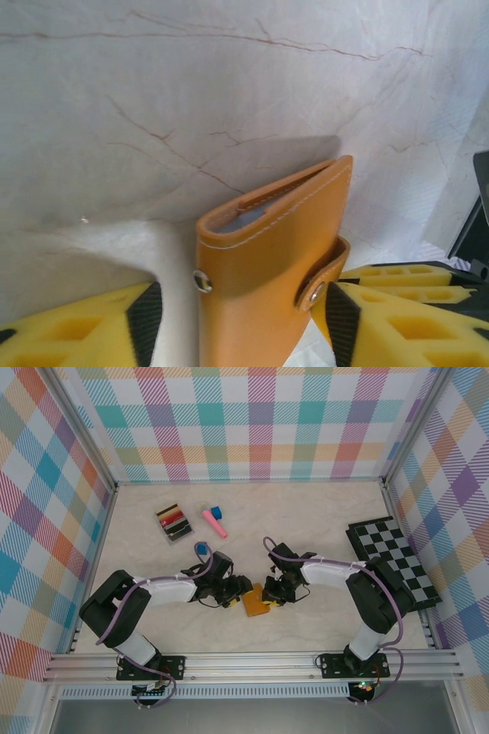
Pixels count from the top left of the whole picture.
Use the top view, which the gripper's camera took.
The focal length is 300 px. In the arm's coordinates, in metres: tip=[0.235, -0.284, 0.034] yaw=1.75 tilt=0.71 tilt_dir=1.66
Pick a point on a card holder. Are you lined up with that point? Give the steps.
Card holder: at (267, 275)
Going straight down, the gripper lands at: (243, 297)
Offset right in the picture ~ 0.008 m
Offset up in the picture ~ 0.007 m
Picture right, in the arm's axes = (cos(yaw), sin(yaw)) = (cos(1.75), sin(1.75)) = (-0.178, 0.984)
Picture up, in the arm's axes = (-sin(yaw), cos(yaw)) = (-0.984, -0.178)
Move = offset right * picture right + offset up * picture up = 0.008 * (-0.178, 0.984) + 0.007 * (-0.984, -0.178) = (-0.008, 0.007) m
Goal = tip + move = (0.235, -0.284) + (-0.008, 0.007) = (0.227, -0.277) m
Length of the move = sqrt((-0.008)**2 + 0.007**2) = 0.011 m
Lined up (within 0.02 m)? 0.011 < 0.02, so yes
